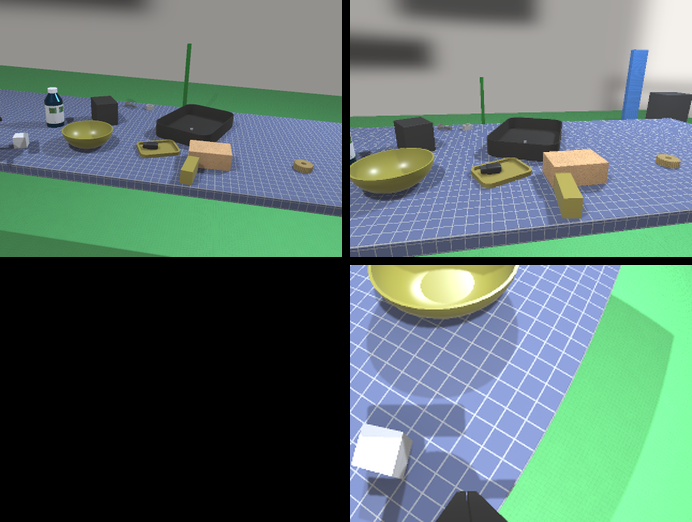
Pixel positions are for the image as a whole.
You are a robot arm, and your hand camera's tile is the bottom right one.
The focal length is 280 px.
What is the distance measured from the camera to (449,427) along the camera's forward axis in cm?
23.0

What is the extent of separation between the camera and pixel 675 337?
1402 millimetres

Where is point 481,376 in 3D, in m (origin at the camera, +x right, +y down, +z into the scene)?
(-0.035, -0.015, 0.252)

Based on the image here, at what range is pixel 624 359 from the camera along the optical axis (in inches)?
50.43

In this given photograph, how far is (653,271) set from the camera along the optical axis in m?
1.582

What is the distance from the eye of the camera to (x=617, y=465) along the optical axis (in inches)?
42.98

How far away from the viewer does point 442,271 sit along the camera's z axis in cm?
28.9

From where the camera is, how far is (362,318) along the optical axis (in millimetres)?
258

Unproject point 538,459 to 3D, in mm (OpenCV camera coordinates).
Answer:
(71, 246, 1049)

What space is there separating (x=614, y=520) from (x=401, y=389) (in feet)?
3.431

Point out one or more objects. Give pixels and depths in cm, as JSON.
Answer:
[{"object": "bowl", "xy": [444, 265], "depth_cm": 29.2}, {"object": "block", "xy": [382, 450], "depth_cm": 18.2}]

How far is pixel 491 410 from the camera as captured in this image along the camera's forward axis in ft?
0.793
